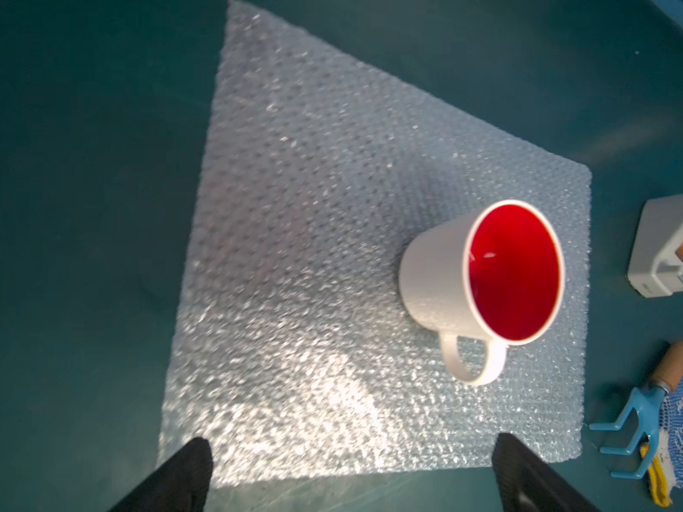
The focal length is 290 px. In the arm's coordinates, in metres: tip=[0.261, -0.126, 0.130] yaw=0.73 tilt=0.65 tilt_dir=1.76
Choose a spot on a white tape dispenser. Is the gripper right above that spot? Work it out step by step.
White tape dispenser: at (670, 248)
Spot straight below the gripper: (295, 352)
Offset right in the image ≈ 0.417 m
Offset up in the image ≈ 0.083 m
Image right, in the arm's axes = (cos(yaw), sin(yaw)) = (cos(0.73), sin(0.73)) = (0.745, 0.667)
Image up, in the arm's axes = (-sin(yaw), cos(yaw)) = (-0.667, 0.745)
Move = offset right · image right + offset up · image up = 0.417 · (0.745, 0.667) + 0.083 · (-0.667, 0.745) = (0.255, 0.340) m
New position = tip + move = (0.261, -0.126) + (0.255, 0.340) = (0.516, 0.214) m
Length of the move = √(0.255² + 0.340²) = 0.425 m
Lined up (within 0.02 m)? 0.425 ≥ 0.02, so no
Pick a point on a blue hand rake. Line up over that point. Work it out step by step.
Blue hand rake: at (629, 407)
Spot straight below the gripper: (295, 352)
Offset right in the image ≈ 0.359 m
Offset up in the image ≈ -0.079 m
Image right, in the arm's axes = (cos(yaw), sin(yaw)) = (cos(0.73), sin(0.73)) = (0.745, 0.667)
Image up, in the arm's axes = (-sin(yaw), cos(yaw)) = (-0.667, 0.745)
Move = offset right · image right + offset up · image up = 0.359 · (0.745, 0.667) + (-0.079) · (-0.667, 0.745) = (0.320, 0.181) m
New position = tip + move = (0.261, -0.126) + (0.320, 0.181) = (0.581, 0.055) m
Length of the move = √(0.320² + 0.181²) = 0.368 m
Lined up to begin with (within 0.02 m)? 0.368 ≥ 0.02, so no
